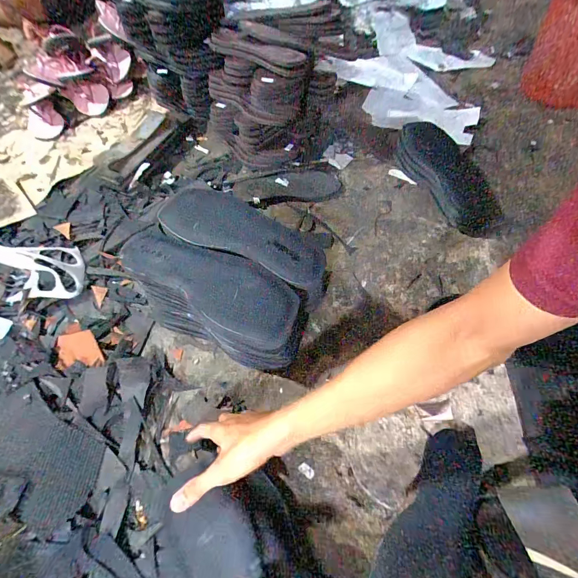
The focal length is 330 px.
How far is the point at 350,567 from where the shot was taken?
42.4 centimetres

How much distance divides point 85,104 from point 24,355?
735mm

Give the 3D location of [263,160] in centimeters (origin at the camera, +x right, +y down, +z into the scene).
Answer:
(-5.8, -29.4, 73.4)

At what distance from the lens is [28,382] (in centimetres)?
51.9

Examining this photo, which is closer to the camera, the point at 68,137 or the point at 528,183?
the point at 528,183

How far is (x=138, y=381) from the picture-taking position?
51.6 cm

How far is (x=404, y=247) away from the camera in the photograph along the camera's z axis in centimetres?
64.9

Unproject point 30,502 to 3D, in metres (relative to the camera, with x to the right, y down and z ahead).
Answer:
(-0.343, 0.281, 0.445)

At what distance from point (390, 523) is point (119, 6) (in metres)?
1.09

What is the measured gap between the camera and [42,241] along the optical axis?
2.177 feet

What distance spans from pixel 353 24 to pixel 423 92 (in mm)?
356

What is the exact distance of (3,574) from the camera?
16.08 inches

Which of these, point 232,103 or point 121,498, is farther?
point 232,103

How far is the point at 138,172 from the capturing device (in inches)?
27.89

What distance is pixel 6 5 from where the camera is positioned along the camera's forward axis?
107.8cm

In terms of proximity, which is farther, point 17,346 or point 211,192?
point 211,192

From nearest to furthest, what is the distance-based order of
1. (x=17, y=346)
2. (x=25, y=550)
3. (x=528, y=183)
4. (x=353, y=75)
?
(x=25, y=550) → (x=17, y=346) → (x=528, y=183) → (x=353, y=75)

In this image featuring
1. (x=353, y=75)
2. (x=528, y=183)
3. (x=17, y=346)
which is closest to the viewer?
(x=17, y=346)

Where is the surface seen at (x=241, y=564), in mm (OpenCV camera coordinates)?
(-61, 348, 437)

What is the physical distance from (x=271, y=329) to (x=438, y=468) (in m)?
0.32

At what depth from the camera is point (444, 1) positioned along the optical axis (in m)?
0.98

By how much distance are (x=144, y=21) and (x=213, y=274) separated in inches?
23.34

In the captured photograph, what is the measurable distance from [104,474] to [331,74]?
886 millimetres
